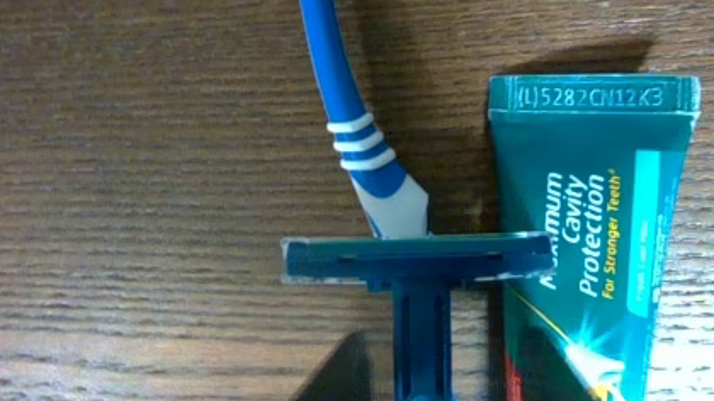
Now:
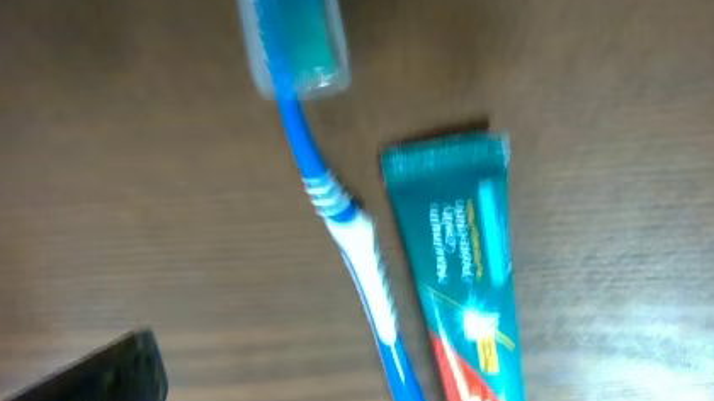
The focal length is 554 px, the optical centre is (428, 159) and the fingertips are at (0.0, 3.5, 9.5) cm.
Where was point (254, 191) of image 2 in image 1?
[258, 134]
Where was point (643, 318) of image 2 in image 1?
out of view
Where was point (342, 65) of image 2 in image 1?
out of view
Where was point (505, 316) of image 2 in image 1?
[632, 371]
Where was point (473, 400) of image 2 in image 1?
out of view
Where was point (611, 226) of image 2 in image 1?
out of view
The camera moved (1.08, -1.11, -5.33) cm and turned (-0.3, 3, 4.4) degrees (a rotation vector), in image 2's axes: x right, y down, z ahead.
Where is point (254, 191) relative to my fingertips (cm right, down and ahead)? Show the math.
In image 1: (258, 134)
Lens distortion: small
With the camera's turn undone = (258, 134) rotated by (0.3, -3, -4.4) degrees = (224, 145)
Parallax in y = 145 - 191 = -46 px
Pixels from centre = 145 - 159 = -14 px
Depth = (focal length * move down - pixels from centre * move ahead) / parallax = (554 * (-1.11) - (-14) * (-5.33)) / (-46) = (-614.94 - 74.62) / (-46) = -689.56 / (-46) = 15.0 cm
Right of the camera = (x - centre x) * depth / focal length = (254 - 428) * 15.0 / 554 = -4.7 cm
Down from the camera = (y - centre y) * depth / focal length = (191 - 159) * 15.0 / 554 = 0.9 cm
From the fingertips = (right, down, depth) - fingertips = (-4.7, 0.9, 15.0) - (0.0, 3.5, 9.5) = (-4.7, -2.6, 5.5) cm
Between the fingers? no
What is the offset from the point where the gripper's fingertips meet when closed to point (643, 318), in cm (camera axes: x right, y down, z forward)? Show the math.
In image 1: out of view, so can't triangulate
Depth by eye: about 16.2 cm
Right of the camera = (x - centre x) * depth / focal length = (643 - 428) * 16.2 / 554 = 6.3 cm
Down from the camera = (y - centre y) * depth / focal length = (318 - 159) * 16.2 / 554 = 4.6 cm
From the fingertips = (right, down, depth) - fingertips = (6.3, 4.6, 16.2) - (0.0, 3.5, 9.5) = (6.3, 1.1, 6.7) cm
Between the fingers? no
